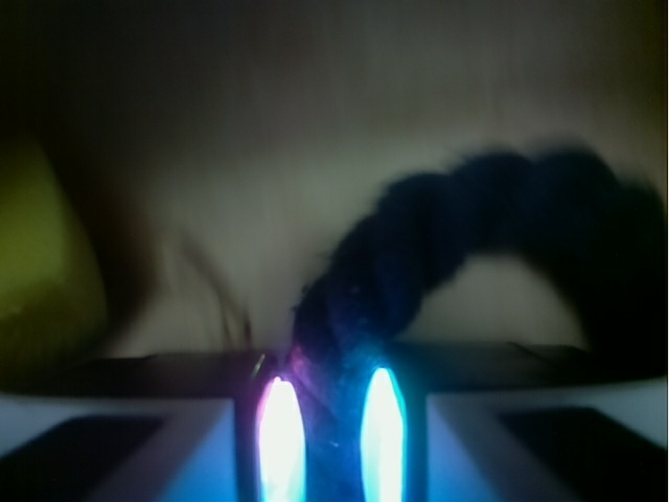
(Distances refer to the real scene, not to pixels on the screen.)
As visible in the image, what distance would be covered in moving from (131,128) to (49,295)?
0.110 ft

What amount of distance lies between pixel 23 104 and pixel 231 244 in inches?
1.73

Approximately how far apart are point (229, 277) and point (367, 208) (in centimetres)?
2.6

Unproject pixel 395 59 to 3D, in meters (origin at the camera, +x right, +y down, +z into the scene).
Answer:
(0.013, -0.032, 0.054)

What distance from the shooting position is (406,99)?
0.056 metres

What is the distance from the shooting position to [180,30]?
0.052 m

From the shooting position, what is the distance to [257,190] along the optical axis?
58mm

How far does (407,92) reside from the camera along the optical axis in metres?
0.056

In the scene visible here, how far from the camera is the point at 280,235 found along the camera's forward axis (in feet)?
0.191

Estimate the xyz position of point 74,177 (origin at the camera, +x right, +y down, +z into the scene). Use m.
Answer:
(-0.043, -0.014, 0.059)

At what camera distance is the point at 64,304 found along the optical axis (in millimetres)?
60

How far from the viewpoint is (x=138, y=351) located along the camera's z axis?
60 mm

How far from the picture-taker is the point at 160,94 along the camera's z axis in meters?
0.057

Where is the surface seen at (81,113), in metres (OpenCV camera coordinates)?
(-0.041, -0.025, 0.057)

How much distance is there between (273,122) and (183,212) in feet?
0.071

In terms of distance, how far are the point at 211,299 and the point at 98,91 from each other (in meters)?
0.041

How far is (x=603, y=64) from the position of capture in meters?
0.053

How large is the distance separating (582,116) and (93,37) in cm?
8.2
